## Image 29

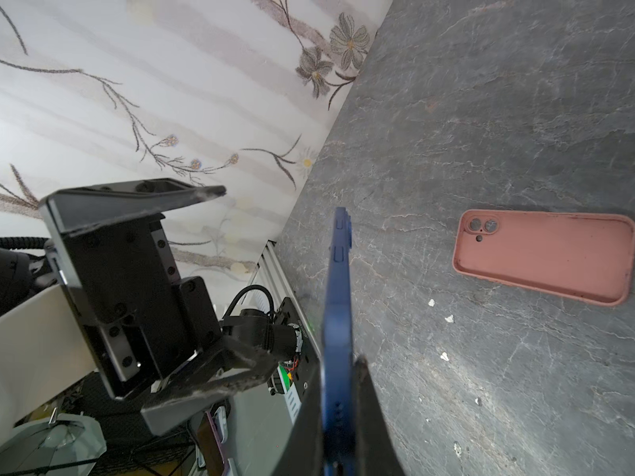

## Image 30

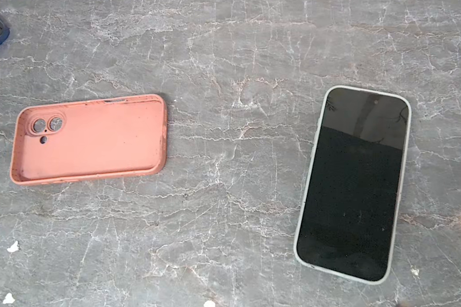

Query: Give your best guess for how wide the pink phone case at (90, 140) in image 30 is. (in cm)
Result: 7.8
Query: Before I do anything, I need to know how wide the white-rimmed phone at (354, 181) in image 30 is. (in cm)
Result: 7.4
